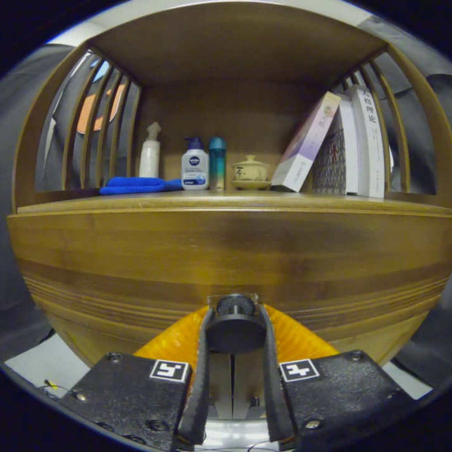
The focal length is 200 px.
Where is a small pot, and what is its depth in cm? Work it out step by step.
Pixel: (248, 170)
Endpoints: (231, 167), (268, 167)
Apparent span = 268 - 231 = 37 px
Actual span ≈ 7.2 cm
Distance = focal length × actual span / apparent span = 200 × 7.2 / 37 = 38.9 cm
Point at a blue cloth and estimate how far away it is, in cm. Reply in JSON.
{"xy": [165, 186], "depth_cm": 32.5}
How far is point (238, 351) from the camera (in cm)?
9.7
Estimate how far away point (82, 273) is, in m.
0.135
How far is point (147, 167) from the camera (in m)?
0.393
